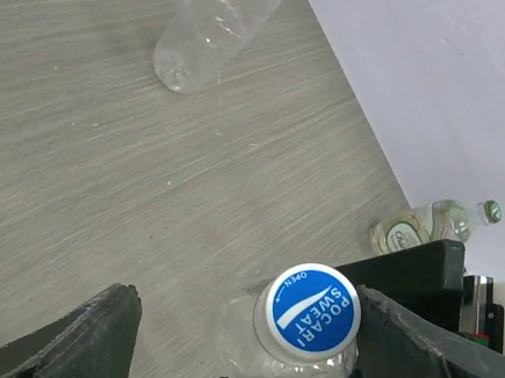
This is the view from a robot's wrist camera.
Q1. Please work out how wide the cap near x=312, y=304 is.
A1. Maybe 2.9 centimeters.

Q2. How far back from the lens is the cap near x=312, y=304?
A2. 13.6 centimeters.

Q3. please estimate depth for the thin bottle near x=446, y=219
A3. It's about 55.9 centimeters away.

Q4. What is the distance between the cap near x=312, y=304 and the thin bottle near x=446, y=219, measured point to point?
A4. Looks like 47.8 centimeters.

